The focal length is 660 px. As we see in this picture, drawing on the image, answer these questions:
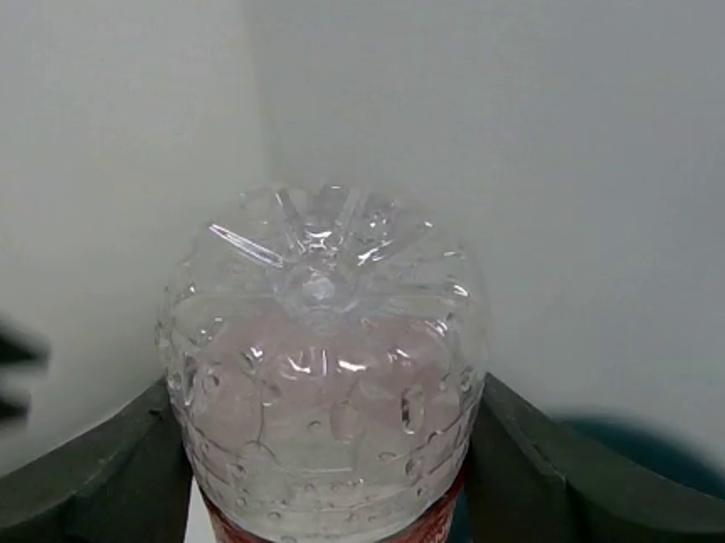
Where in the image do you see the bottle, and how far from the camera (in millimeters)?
(322,363), 104 millimeters

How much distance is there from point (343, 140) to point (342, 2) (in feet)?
0.548

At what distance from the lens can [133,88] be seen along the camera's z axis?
0.799 meters

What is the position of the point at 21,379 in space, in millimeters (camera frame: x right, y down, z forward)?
(-449, 142, 849)

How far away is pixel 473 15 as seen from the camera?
2.000 ft

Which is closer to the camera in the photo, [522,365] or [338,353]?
[338,353]

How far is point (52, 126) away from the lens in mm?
751

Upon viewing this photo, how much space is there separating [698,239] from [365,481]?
1.687 ft

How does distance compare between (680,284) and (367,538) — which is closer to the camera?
(367,538)

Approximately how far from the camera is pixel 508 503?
0.352 ft

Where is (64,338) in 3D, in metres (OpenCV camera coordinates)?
(-0.398, 0.090, 0.866)

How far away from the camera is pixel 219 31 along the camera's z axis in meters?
0.847

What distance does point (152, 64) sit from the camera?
0.804 meters

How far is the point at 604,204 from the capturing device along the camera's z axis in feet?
1.942

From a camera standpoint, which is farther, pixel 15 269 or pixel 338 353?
pixel 15 269

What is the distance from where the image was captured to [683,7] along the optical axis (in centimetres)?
47.4

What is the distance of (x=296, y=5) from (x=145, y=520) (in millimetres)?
770

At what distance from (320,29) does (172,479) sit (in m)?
0.727
